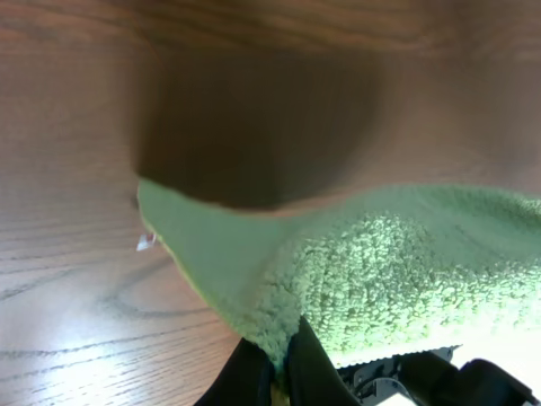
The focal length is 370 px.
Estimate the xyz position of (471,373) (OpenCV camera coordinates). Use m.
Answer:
(0.234, 0.199, 0.418)

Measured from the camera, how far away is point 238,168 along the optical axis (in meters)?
0.37

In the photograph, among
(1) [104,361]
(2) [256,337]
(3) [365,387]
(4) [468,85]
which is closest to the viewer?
(2) [256,337]

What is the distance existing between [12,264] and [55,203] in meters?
0.06

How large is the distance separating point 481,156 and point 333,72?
322 mm

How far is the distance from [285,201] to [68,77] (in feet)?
0.76

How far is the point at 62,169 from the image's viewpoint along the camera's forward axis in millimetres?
296

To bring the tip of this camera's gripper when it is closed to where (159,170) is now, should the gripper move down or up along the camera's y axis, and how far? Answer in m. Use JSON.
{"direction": "up", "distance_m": 0.063}

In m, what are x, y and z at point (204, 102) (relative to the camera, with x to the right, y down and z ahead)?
(-0.062, -0.095, 0.344)

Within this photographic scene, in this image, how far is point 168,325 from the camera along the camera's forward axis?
0.36 metres

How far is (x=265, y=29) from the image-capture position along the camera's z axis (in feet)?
1.19

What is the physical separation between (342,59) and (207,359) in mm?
362

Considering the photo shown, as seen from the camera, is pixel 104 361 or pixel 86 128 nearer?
pixel 86 128

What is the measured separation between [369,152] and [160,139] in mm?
255

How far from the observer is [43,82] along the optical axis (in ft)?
0.92

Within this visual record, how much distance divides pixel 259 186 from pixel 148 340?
0.19 metres

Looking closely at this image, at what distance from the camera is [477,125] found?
55.8 centimetres

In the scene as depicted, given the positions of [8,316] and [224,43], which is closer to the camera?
[8,316]

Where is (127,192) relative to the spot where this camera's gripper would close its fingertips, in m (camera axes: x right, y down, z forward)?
(-0.126, -0.043, 0.228)

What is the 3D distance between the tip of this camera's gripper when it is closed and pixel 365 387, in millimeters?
444

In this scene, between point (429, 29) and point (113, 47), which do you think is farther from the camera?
point (429, 29)

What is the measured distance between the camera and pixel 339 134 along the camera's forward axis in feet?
1.41

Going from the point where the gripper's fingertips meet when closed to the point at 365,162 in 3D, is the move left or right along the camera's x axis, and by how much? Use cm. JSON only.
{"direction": "right", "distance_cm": 11.8}

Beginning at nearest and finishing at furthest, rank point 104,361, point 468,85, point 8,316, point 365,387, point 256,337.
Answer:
1. point 256,337
2. point 8,316
3. point 104,361
4. point 365,387
5. point 468,85

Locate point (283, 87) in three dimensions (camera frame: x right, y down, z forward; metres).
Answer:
(0.014, -0.121, 0.383)

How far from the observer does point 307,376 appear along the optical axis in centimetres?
6.3

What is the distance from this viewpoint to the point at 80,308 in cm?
31.8
